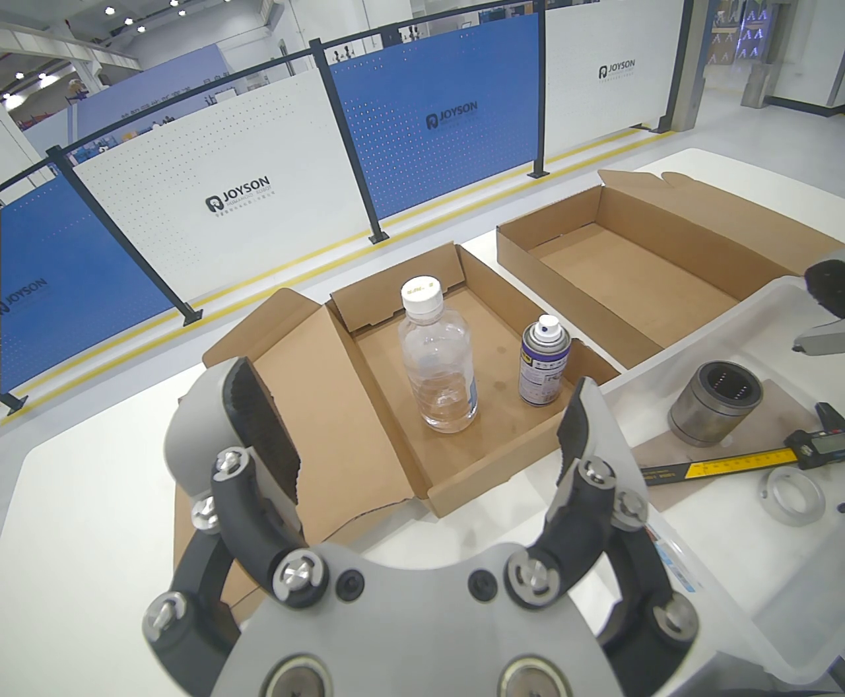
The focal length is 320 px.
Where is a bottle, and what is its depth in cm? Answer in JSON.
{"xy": [438, 355], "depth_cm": 25.8}
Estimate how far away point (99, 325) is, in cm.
207.4
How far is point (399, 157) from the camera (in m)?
2.157
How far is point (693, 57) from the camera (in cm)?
230.8
